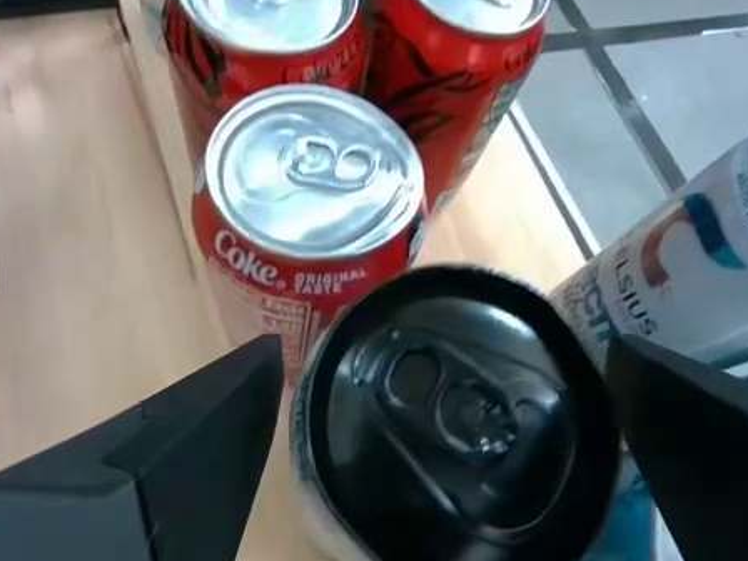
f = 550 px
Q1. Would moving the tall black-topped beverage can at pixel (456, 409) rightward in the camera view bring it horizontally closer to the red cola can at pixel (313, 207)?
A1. no

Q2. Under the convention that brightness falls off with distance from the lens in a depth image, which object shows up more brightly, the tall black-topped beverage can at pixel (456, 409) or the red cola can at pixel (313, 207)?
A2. the tall black-topped beverage can

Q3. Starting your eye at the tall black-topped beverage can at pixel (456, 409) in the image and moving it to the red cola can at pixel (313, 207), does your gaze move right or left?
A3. left

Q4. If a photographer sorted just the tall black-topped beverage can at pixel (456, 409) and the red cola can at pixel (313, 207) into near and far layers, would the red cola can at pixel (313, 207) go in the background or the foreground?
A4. the background

